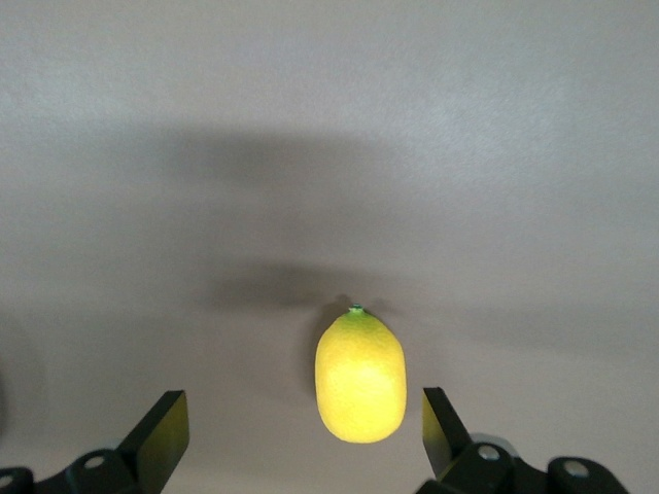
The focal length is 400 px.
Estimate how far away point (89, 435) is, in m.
0.329
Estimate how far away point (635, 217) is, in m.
0.253
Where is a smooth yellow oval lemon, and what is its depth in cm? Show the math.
Pixel: (360, 360)
Opposite edges: (355, 305), (365, 442)
Size in pixels = √((365 − 355)² + (442 − 305)²) = 137 px
Actual size ≈ 8.6 cm
Depth = focal length × actual size ÷ size in pixels = 400 × 8.6 ÷ 137 = 25.1 cm
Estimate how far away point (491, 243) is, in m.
0.264
